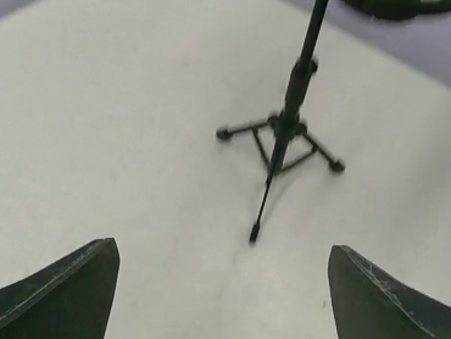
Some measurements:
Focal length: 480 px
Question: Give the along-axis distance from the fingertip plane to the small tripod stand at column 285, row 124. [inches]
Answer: ~11.2 in

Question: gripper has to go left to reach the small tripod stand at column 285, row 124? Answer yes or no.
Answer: no

